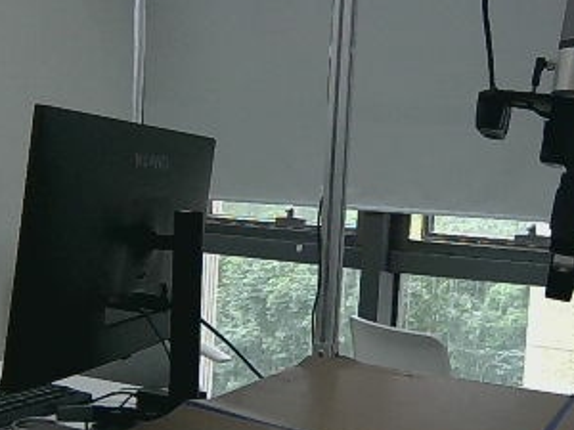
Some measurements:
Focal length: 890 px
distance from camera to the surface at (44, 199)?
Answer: 0.98 m.
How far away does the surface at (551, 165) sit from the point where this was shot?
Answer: 0.75 m.
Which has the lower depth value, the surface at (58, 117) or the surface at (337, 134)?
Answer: The surface at (58, 117).
